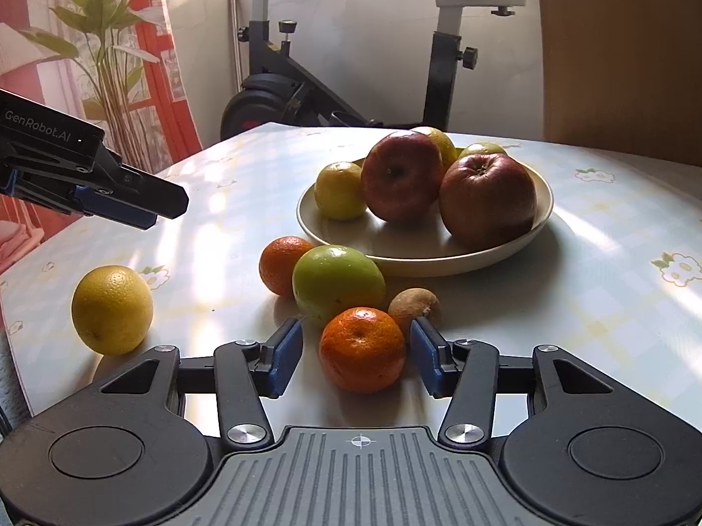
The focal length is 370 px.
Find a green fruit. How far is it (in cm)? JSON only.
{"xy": [336, 280], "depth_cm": 18.2}
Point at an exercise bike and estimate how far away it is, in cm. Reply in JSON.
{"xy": [278, 91], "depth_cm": 103.3}
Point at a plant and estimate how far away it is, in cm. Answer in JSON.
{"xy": [96, 9], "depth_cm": 58.2}
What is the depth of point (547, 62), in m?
0.409
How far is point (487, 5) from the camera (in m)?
0.652
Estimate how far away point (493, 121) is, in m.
1.054
